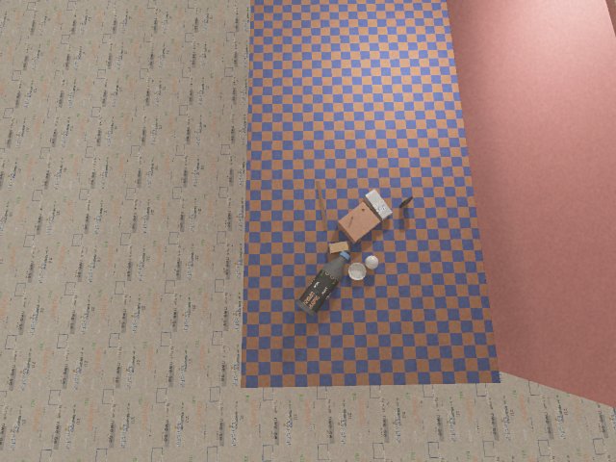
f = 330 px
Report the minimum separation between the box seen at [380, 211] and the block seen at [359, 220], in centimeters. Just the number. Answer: 1.1
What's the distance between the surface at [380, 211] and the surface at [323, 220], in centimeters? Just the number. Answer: 17.9
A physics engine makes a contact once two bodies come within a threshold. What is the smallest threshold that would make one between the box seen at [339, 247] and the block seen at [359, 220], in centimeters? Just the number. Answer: 1.5
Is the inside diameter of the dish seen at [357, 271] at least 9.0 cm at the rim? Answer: no
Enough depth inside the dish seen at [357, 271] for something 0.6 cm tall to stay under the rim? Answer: yes
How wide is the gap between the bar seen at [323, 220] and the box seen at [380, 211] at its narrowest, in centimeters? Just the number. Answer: 13.0
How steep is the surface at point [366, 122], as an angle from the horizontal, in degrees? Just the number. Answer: 0
